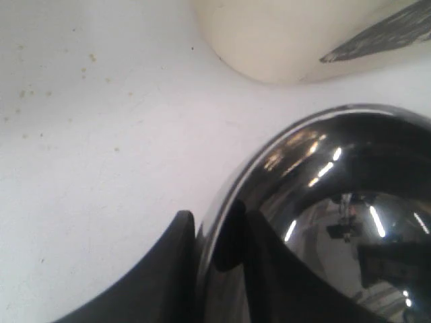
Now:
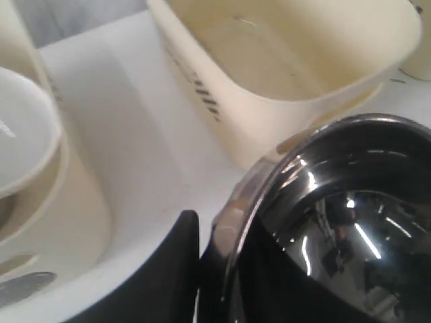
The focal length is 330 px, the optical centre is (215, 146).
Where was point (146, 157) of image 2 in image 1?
out of view
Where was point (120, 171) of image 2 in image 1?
out of view
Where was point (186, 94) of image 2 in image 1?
out of view
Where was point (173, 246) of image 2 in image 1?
on the gripper
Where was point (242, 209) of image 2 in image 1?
moved
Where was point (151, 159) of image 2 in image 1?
out of view
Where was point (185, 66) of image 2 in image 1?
out of view
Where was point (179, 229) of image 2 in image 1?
on the gripper
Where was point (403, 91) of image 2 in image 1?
out of view
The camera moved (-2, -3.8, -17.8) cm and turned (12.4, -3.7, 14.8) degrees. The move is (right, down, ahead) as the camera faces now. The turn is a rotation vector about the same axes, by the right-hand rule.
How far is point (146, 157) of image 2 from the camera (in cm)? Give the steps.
Same point in image 1: out of view, so can't triangulate
Depth by eye ≈ 36.7 cm
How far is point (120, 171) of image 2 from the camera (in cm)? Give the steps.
Same point in image 1: out of view, so can't triangulate
Depth by eye ≈ 35.8 cm
